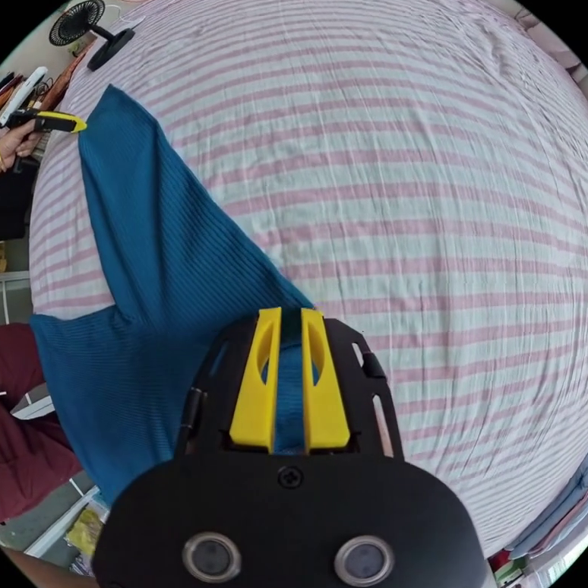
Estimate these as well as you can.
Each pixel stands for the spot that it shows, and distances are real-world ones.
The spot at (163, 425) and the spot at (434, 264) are 15.0 in apart.
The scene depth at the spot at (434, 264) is 7.0 in.
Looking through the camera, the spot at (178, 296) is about 8.3 in away.
